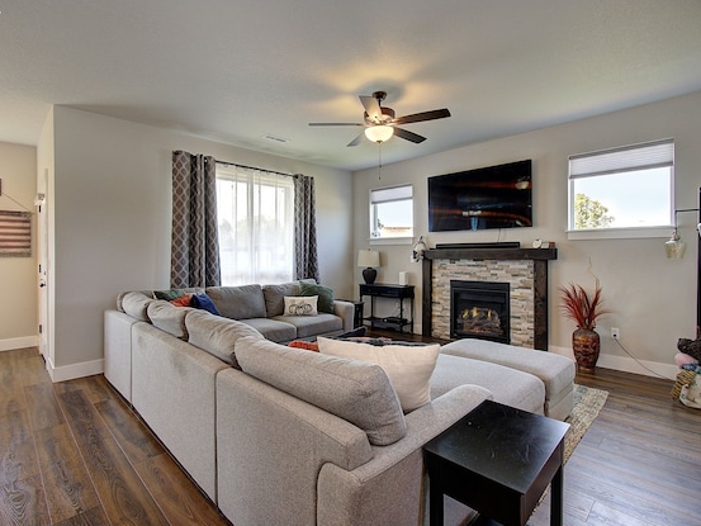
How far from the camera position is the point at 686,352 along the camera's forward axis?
3162 millimetres

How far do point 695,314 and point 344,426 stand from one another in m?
4.03

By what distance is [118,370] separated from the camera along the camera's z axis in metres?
3.21

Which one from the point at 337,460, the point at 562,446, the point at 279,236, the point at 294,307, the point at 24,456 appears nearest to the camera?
the point at 337,460

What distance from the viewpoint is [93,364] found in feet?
12.6

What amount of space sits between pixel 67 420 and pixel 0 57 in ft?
9.05

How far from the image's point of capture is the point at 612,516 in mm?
1766

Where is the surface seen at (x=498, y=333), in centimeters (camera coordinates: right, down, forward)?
(195, 94, 477)

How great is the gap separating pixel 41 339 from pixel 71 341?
4.45ft

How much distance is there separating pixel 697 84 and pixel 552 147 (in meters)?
1.31

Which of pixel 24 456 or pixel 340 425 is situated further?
pixel 24 456

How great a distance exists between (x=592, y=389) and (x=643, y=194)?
83.1 inches

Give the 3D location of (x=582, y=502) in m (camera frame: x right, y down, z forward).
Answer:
(1.19, 1.24, 1.87)

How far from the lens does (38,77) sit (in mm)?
2979

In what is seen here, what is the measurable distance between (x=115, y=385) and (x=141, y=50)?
2.85 m

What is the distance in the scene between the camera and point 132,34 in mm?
2419

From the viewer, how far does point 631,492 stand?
1.94 metres

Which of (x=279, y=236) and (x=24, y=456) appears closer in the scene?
(x=24, y=456)

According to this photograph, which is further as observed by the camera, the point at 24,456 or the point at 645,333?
the point at 645,333

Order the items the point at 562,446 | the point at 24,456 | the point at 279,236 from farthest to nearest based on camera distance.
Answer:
the point at 279,236 > the point at 24,456 > the point at 562,446

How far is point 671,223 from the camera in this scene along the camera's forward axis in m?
3.61

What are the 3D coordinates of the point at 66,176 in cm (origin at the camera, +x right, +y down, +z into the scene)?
(-289, -87, 365)

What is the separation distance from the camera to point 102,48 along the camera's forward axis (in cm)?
257
